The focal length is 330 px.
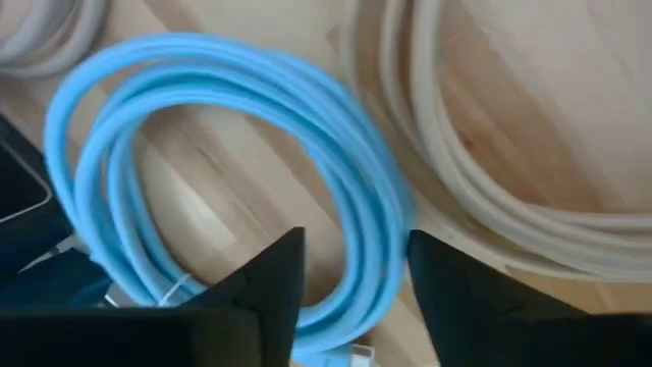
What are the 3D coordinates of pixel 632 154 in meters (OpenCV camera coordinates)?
(0.095, -0.010, 0.102)

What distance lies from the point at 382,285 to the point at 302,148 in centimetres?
6.0

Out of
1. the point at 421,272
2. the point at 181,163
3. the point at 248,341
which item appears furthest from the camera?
the point at 181,163

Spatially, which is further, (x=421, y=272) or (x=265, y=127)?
(x=265, y=127)

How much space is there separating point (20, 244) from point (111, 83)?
0.082 metres

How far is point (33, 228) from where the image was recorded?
0.146 meters

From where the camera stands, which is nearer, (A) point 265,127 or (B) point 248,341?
(B) point 248,341

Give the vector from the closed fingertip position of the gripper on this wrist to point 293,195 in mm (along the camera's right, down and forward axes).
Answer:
(-24, -14, 27)

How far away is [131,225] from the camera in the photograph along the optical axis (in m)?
0.143

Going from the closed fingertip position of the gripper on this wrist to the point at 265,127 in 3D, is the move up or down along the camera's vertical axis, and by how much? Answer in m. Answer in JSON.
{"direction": "up", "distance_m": 0.041}

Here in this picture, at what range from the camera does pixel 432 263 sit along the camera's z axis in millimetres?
83

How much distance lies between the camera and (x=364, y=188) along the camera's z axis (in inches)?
4.32

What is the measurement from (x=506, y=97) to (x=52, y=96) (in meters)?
0.184

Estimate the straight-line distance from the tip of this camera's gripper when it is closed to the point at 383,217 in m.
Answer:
0.012

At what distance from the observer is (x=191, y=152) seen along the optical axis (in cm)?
14.0

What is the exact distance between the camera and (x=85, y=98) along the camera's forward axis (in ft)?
0.462

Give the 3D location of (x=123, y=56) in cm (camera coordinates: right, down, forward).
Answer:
(-6.6, -4.1, 10.6)

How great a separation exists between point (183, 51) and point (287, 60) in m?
0.033

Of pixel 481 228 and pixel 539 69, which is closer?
pixel 539 69

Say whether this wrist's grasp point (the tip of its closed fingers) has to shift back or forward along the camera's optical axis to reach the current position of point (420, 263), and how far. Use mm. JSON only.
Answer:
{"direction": "back", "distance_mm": 17}

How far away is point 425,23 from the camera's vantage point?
0.098m

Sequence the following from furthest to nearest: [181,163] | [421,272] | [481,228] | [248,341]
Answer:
[181,163] → [481,228] → [421,272] → [248,341]

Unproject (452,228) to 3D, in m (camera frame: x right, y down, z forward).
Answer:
(0.048, 0.017, 0.126)

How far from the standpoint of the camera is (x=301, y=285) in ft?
0.322

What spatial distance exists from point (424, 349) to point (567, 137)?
4.23 inches

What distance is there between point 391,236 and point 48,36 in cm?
15.2

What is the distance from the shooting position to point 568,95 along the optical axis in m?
0.100
